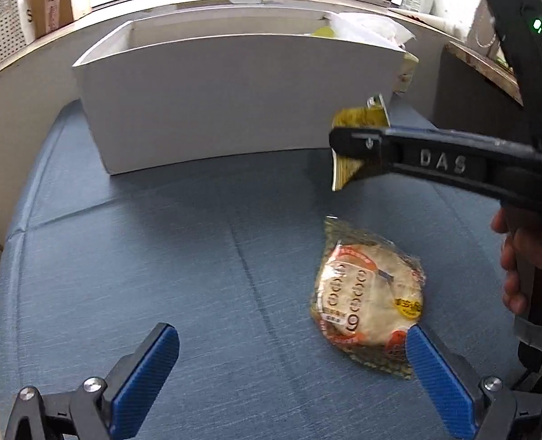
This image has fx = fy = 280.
<question>Estimate the distance from the camera to the spot at pixel (111, 332). Give it in cm. A rough figure will do. Format: JSON</question>
<answer>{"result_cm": 15}</answer>
<question>Ranking the spot at pixel (234, 291) and the spot at pixel (154, 351) by distance from the camera, which comes out farther? Format: JSON</question>
<answer>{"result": "spot at pixel (234, 291)"}</answer>
<question>What is the true 3D distance from the spot at pixel (298, 345) to the spot at pixel (111, 332) in cm? A rough figure will do. Format: JSON</question>
<answer>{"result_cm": 12}</answer>
<question>Does the spot at pixel (305, 206) appear closer to the camera than the spot at pixel (298, 345) in this picture? Format: JSON</question>
<answer>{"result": false}</answer>
<question>Range to the spot at pixel (151, 115) in cm? A rough figure will do. Format: JSON</question>
<answer>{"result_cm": 21}</answer>
<question>Camera distance of the spot at pixel (509, 357) in cm? A rough figure will do. Format: JSON</question>
<answer>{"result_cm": 14}</answer>
<question>distance the spot at pixel (509, 357) and the spot at pixel (305, 206)
Give it in cm. A rough figure will do. Format: JSON</question>
<answer>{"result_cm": 22}</answer>
